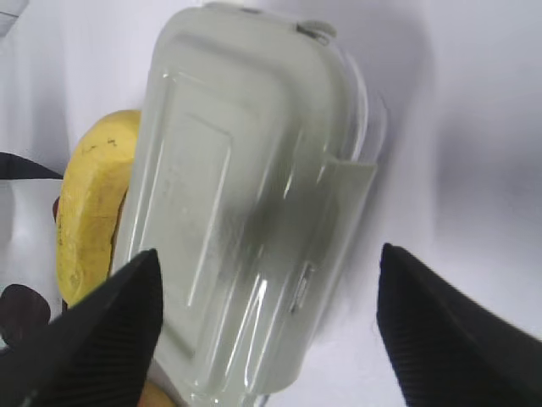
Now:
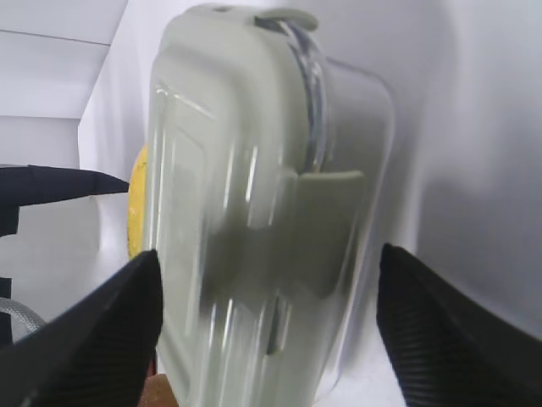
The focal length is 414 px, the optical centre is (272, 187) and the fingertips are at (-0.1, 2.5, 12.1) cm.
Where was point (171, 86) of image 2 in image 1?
[184, 72]
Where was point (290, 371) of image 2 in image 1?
[297, 331]
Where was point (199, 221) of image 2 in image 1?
[220, 201]
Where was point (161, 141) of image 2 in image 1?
[162, 125]
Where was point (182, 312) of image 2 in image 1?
[186, 286]
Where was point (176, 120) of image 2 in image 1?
[187, 107]
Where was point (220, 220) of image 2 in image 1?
[254, 199]
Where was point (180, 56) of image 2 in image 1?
[198, 47]
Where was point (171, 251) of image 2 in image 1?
[169, 229]
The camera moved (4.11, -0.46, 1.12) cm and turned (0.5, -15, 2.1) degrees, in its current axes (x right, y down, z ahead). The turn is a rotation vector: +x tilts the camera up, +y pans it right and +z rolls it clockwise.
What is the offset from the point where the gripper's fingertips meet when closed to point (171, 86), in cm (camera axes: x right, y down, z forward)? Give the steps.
Same point in image 1: (184, 72)
Lens distortion: small
Without the rotation = (184, 72) rotated by (-0.5, 15, -2.1) degrees = (290, 80)
Parallax in x = 290 - 171 = 119 px
Pixels from centre = 290 - 272 = 18 px
Depth = (focal length * move right - pixels from centre * move ahead) / parallax = (414 * 4.11 - 18 * 1.12) / 119 = (1701.54 - 20.16) / 119 = 1681.38 / 119 = 14.1 cm
Right of the camera = (x - centre x) * depth / focal length = (171 - 272) * 14.1 / 414 = -3.4 cm
Down from the camera = (y - centre y) * depth / focal length = (86 - 187) * 14.1 / 414 = -3.4 cm
From the fingertips = (right, down, depth) - fingertips = (-3.4, -3.4, 14.1) - (-0.1, 2.5, 12.1) = (-3.3, -5.9, 2.0) cm
If I closed now, would that point be between the fingertips? no
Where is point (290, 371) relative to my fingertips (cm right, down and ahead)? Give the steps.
Same point in image 1: (297, 331)
Lens distortion: small
Without the rotation = (297, 331) rotated by (-0.5, 15, -2.1) degrees = (416, 340)
Parallax in x = 416 - 290 = 126 px
Pixels from centre = 416 - 272 = 144 px
Depth = (focal length * move right - pixels from centre * move ahead) / parallax = (414 * 4.11 - 144 * 1.12) / 126 = (1701.54 - 161.28) / 126 = 1540.26 / 126 = 12.2 cm
Right of the camera = (x - centre x) * depth / focal length = (290 - 272) * 12.2 / 414 = 0.5 cm
Down from the camera = (y - centre y) * depth / focal length = (371 - 187) * 12.2 / 414 = 5.4 cm
From the fingertips = (right, down, depth) - fingertips = (0.5, 5.4, 12.2) - (-0.1, 2.5, 12.1) = (0.6, 2.9, 0.1) cm
If I closed now, would that point be between the fingertips? no
